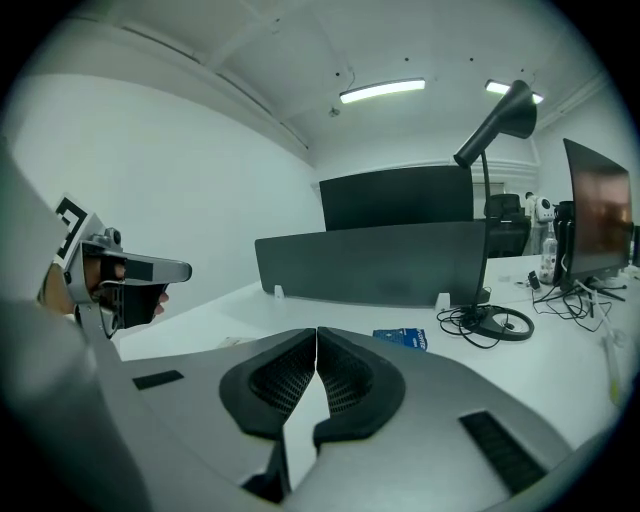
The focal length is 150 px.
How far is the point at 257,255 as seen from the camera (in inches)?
24.62

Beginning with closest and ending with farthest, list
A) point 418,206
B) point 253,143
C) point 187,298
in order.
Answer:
point 418,206 < point 187,298 < point 253,143

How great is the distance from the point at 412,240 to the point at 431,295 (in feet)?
0.571

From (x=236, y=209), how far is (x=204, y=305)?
1.216 m

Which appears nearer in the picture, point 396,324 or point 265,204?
point 396,324

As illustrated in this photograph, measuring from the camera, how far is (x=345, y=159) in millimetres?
3015

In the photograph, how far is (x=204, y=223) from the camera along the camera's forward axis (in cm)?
115.4

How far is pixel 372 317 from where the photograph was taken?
40.1 centimetres

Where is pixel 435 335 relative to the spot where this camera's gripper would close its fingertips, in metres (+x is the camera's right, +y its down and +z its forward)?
(0.277, 0.141, 0.167)

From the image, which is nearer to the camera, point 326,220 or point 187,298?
point 326,220

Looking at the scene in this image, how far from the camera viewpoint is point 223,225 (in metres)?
1.330

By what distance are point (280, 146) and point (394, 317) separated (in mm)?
2901

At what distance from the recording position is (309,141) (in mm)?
3262

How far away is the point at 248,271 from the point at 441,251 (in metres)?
1.660

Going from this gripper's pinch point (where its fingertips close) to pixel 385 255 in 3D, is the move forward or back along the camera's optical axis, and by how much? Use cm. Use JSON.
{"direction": "forward", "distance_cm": 30.5}

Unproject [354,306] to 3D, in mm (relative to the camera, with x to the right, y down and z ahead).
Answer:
(117, 182, 481)

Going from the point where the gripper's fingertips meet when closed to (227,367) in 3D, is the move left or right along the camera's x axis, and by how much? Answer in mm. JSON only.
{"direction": "left", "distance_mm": 32}

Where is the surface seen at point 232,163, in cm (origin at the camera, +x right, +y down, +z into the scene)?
(-97.7, -99.8, 142.1)

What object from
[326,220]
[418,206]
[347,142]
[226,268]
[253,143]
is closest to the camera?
[418,206]

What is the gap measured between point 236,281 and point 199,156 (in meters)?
1.293

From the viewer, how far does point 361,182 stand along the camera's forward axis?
1.765 feet

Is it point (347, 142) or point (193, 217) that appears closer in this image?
point (193, 217)

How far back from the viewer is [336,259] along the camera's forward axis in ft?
1.561

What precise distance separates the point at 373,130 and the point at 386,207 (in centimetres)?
331.6

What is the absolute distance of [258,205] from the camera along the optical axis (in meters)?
1.776

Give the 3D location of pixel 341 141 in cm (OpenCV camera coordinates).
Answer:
(50.2, -250.7, 296.1)

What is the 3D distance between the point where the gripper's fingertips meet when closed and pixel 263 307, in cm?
49.8
